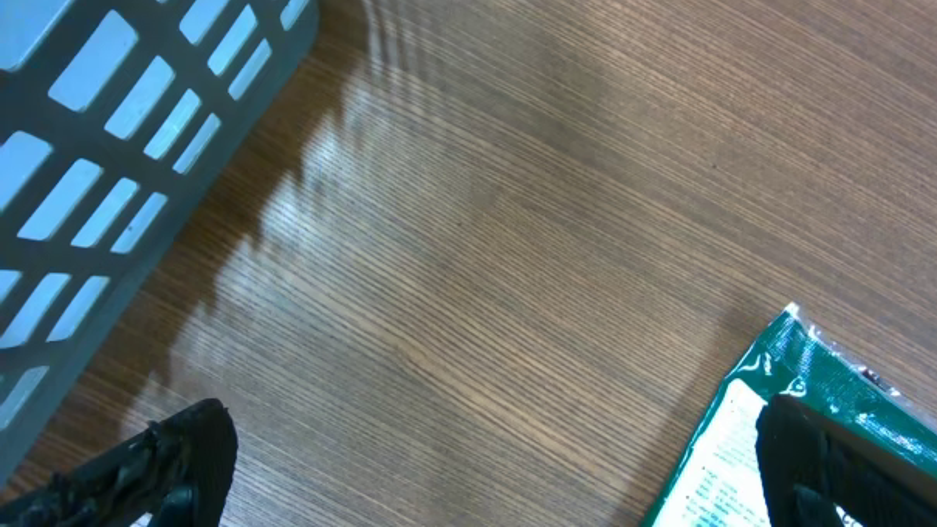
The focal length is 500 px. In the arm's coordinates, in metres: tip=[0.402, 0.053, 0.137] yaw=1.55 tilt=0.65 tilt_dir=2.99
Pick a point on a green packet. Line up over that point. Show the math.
Green packet: pixel (793, 365)
Spot straight below the gripper: (463, 376)
Gap right in the image ≈ 0.164 m
Gap up in the image ≈ 0.006 m
Image right, in the arm's axes = (cos(yaw), sin(yaw)) = (cos(1.55), sin(1.55)) = (0.021, 1.000)
Image up, in the arm's axes = (-sin(yaw), cos(yaw)) = (-1.000, 0.021)
Move = gap right × image right + gap up × image up = 0.164 × (0.021, 1.000) + 0.006 × (-1.000, 0.021) = (-0.003, 0.164) m
Goal = tip + move = (0.402, 0.053) + (-0.003, 0.164) = (0.399, 0.217) m
Length of the move = √((-0.003)² + 0.164²) = 0.164 m
Already lined up (within 0.02 m)? 0.164 ≥ 0.02, so no
